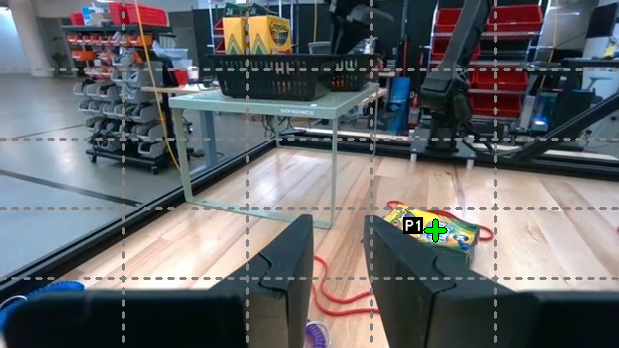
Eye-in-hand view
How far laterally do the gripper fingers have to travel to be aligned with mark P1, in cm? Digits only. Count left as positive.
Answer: -12.7
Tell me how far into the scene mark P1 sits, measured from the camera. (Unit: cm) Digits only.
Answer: 35.0
